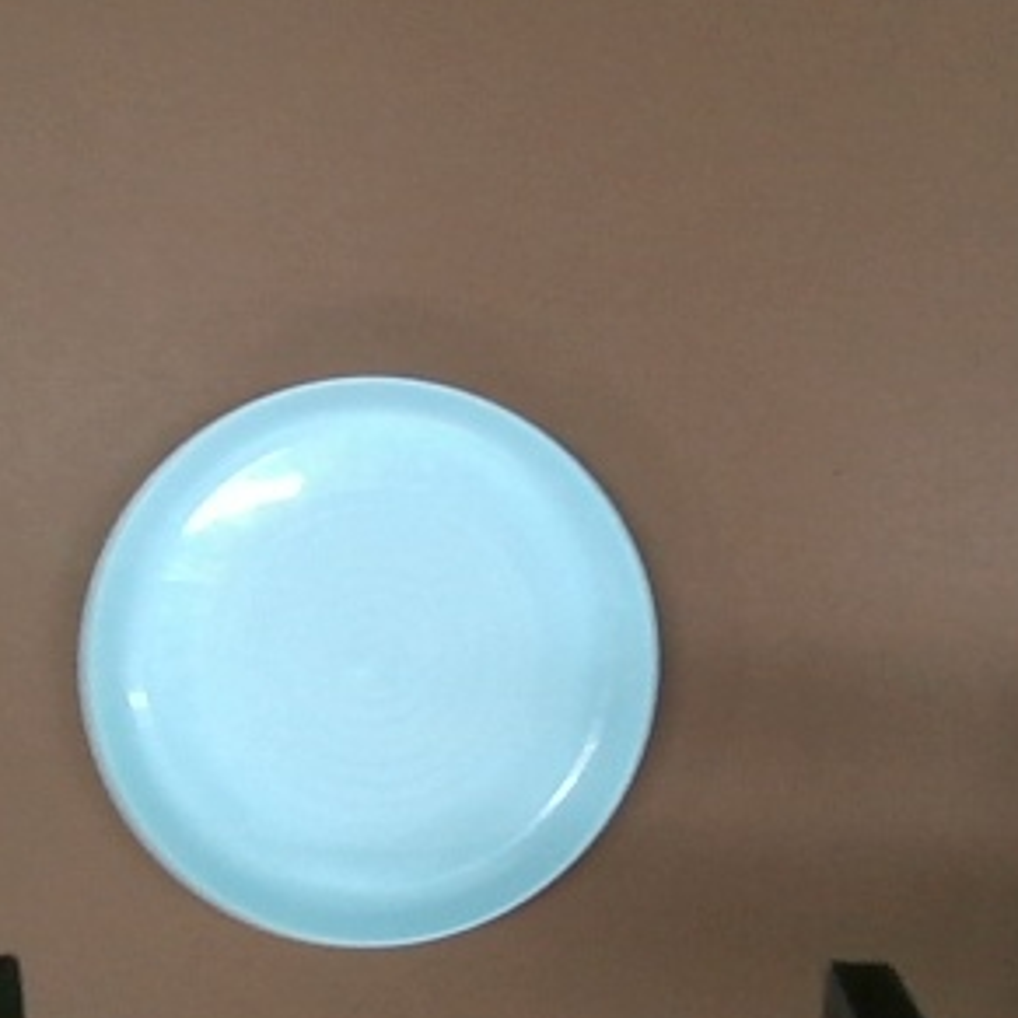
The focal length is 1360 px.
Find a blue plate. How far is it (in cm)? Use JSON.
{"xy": [369, 659], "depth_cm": 45.6}
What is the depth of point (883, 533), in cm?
47.3
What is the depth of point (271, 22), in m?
0.463
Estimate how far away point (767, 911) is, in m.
0.469
